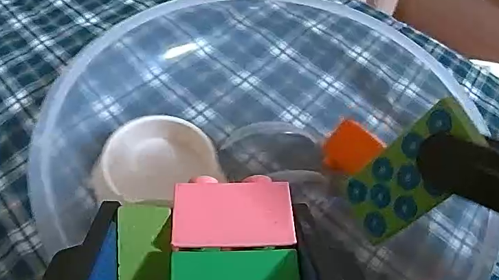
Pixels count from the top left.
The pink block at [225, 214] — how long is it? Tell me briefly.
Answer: The real-world length of the pink block at [225, 214] comes to approximately 0.031 meters.
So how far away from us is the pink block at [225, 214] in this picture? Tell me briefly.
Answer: Seen from the camera, the pink block at [225, 214] lies at a depth of 0.106 meters.
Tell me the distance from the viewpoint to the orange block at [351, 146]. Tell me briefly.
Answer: The depth of the orange block at [351, 146] is 0.192 meters.
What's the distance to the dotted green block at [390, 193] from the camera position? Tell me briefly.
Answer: From the viewpoint of this photo, the dotted green block at [390, 193] is 0.149 meters away.
